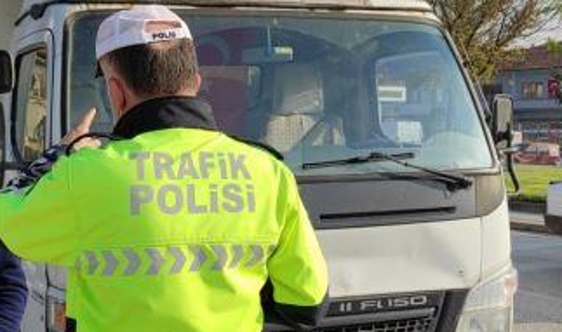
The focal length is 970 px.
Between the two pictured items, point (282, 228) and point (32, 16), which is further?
point (32, 16)

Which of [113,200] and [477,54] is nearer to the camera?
[113,200]

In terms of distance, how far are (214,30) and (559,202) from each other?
7.47 meters

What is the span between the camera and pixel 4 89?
13.7 ft

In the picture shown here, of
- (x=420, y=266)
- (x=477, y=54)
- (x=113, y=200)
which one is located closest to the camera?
(x=113, y=200)

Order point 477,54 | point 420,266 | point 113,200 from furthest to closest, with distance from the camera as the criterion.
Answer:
point 477,54
point 420,266
point 113,200

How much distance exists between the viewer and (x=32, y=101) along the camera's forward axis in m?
4.40

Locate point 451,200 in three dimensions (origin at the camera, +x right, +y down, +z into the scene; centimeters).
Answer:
(71, 14, 410)

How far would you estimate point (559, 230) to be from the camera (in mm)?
10929

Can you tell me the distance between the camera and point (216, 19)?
14.2 feet

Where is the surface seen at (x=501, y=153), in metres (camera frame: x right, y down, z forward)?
(1.09, -0.06, 4.86)

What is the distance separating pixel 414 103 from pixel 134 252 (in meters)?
2.69

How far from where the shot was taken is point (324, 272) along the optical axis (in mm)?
2347

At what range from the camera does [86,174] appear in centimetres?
202

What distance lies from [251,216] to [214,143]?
18cm

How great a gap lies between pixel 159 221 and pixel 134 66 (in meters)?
0.37

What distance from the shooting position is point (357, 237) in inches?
153

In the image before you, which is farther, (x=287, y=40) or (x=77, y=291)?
(x=287, y=40)

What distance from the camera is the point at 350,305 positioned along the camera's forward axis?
3.84m

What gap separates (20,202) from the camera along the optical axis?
6.89 ft

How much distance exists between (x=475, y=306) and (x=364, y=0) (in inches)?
61.4

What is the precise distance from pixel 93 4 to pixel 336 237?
4.84 feet

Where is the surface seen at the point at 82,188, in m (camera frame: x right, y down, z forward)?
(-0.42, 0.05, 2.02)
